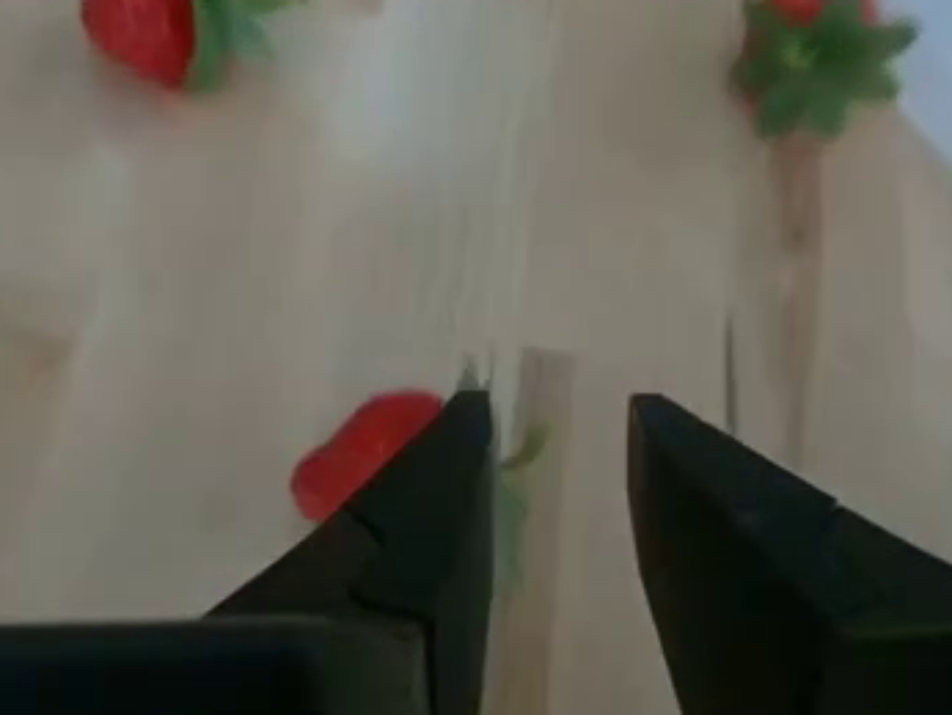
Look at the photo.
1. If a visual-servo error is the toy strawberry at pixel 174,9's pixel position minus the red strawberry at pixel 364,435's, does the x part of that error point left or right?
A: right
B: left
B
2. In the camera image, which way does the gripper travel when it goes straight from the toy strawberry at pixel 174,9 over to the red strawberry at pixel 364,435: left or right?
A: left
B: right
B
